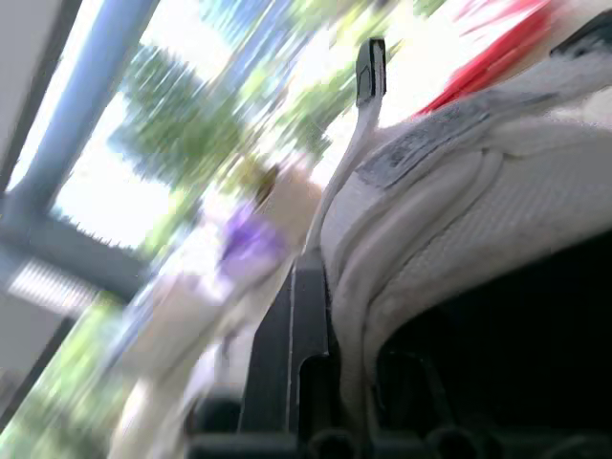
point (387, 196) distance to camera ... 3 in
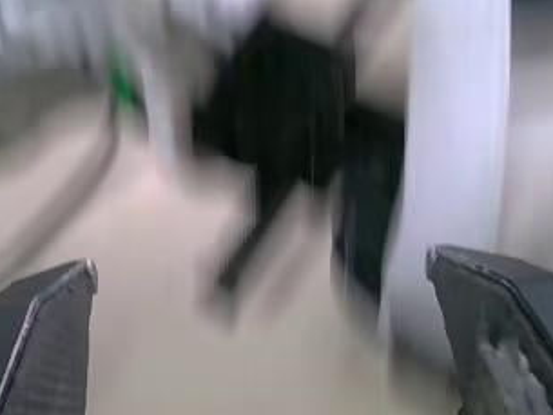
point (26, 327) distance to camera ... 3 in
